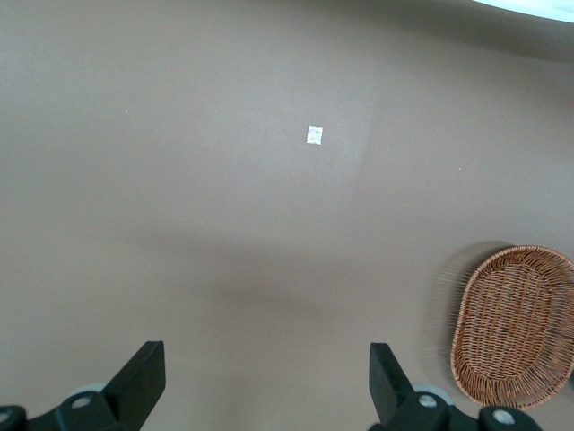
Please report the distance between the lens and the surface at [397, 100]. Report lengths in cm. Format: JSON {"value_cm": 58.1}
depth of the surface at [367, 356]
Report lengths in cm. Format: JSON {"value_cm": 64.9}
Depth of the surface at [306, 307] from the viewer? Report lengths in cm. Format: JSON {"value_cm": 62.7}
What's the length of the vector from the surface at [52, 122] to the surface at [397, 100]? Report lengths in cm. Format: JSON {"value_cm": 57.7}
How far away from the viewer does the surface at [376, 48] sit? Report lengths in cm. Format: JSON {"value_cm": 56.8}
